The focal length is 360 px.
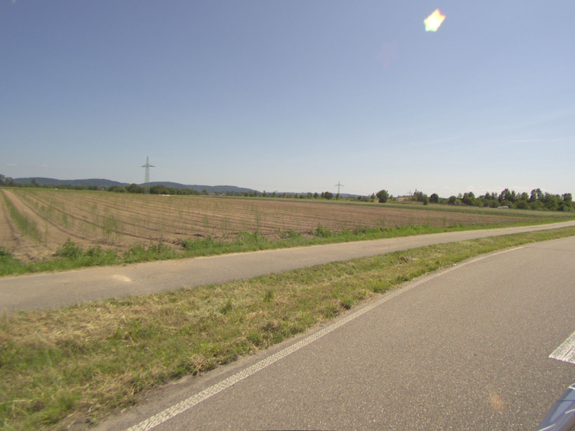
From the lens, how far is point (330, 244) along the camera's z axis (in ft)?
46.4

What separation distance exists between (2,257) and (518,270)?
12334 mm

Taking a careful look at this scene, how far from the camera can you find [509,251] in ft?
43.3

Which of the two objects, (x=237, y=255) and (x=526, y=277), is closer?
(x=526, y=277)

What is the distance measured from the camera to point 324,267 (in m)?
8.85

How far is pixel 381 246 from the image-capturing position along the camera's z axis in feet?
44.8

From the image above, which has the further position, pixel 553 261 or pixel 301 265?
pixel 553 261

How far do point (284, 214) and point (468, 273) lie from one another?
34.9 m

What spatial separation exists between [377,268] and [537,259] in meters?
5.54

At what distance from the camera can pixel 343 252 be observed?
11766 millimetres

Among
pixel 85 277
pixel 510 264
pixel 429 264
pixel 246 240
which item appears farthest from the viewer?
pixel 246 240

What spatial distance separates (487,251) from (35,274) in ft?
44.8

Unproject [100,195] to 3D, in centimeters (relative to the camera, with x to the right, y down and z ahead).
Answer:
(-3441, -357, 6609)

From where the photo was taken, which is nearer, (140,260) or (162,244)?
(140,260)

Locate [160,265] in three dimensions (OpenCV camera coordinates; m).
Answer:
(-3.10, 1.17, 8.78)

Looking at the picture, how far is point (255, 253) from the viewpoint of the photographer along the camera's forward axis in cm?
1109

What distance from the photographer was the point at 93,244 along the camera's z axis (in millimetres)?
11502

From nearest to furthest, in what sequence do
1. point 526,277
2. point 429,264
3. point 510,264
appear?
point 526,277, point 429,264, point 510,264

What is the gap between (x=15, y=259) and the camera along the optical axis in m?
8.36

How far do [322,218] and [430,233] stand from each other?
17.5 metres

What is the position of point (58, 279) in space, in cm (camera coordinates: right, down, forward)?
(-440, 119, 693)

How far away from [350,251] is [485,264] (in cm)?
405

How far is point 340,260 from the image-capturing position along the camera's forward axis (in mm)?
9737
